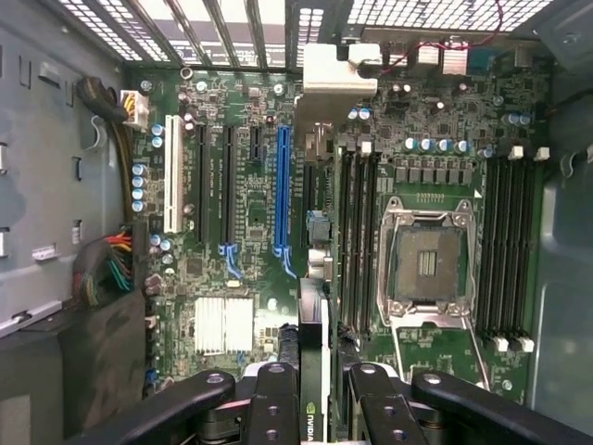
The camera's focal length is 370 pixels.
1. Depth comparison between the gpu at 314,319 and the bare processor socket at 431,263: which is farther?
the bare processor socket
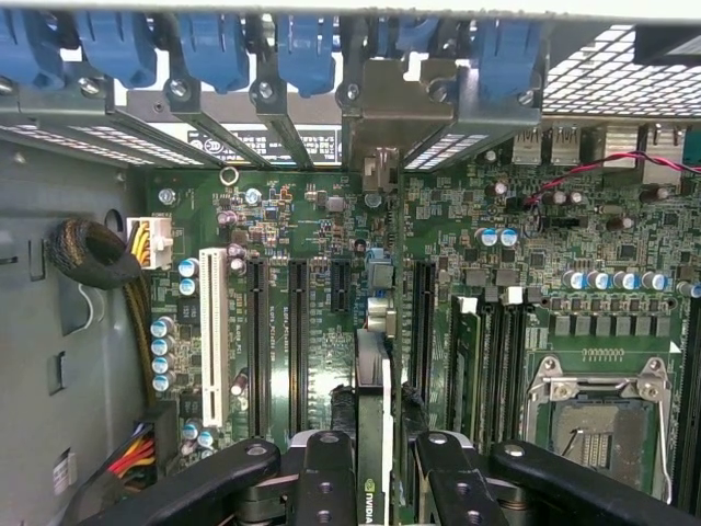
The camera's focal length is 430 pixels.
2. Depth comparison between the spot at 20,429 and the spot at 541,33: which is farther?
the spot at 20,429
